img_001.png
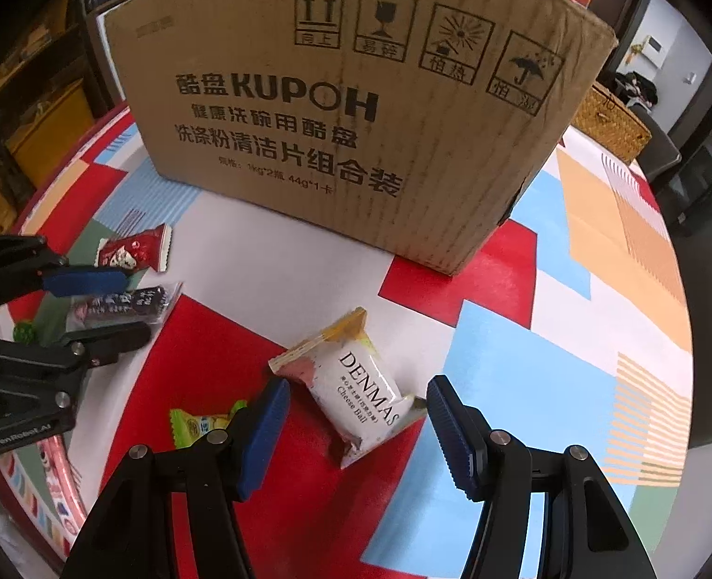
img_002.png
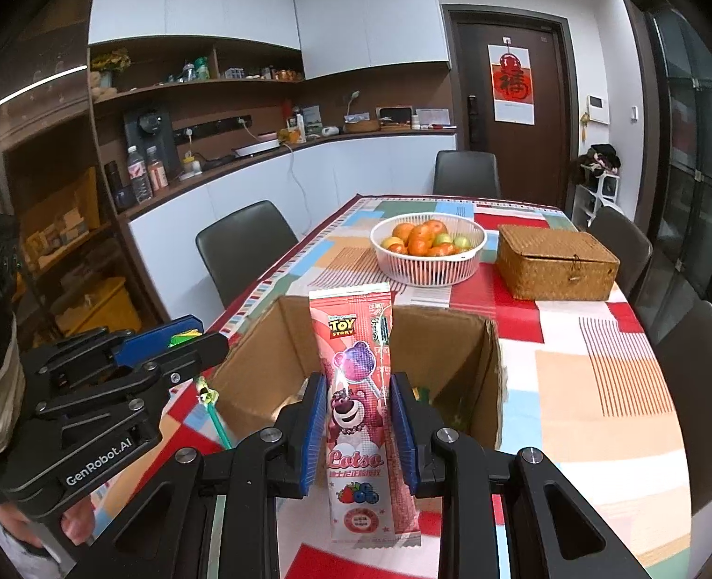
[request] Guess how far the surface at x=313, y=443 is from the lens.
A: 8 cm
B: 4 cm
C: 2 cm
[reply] A
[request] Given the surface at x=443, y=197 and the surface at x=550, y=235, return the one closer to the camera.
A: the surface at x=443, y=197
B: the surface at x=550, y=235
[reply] B
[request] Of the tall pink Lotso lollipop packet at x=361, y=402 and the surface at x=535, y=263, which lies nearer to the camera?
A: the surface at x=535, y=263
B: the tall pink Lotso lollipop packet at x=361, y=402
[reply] B
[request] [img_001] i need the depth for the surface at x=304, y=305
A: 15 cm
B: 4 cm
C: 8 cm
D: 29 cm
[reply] A
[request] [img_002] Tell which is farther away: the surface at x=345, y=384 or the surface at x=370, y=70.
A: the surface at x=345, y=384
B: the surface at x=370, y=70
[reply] B
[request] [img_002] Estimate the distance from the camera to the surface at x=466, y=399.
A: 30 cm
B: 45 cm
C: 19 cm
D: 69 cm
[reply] A
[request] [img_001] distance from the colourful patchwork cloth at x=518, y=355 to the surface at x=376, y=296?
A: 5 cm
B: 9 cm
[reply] B
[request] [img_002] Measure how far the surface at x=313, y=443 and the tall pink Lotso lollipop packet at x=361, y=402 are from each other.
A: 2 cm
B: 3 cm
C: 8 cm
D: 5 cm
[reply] B
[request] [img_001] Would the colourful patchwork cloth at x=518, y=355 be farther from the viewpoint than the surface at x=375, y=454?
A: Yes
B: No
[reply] A
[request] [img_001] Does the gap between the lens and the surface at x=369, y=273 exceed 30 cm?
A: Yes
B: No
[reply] B
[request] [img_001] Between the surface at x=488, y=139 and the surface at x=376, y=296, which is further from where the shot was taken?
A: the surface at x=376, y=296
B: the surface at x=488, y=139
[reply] A
